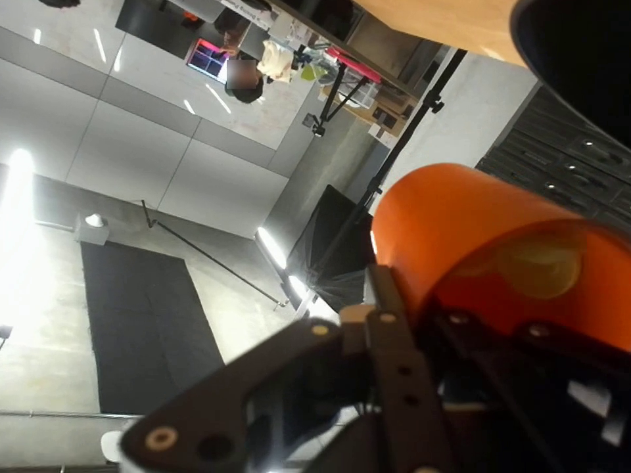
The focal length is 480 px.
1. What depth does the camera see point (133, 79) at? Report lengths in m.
about 4.701 meters
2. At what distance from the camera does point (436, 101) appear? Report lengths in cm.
about 135.7 centimeters
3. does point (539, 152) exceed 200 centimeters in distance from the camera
no
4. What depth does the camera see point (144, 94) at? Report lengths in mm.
about 4816 millimeters
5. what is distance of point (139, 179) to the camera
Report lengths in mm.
about 5284 millimeters
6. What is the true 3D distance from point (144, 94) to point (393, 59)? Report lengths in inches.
about 118.7 inches
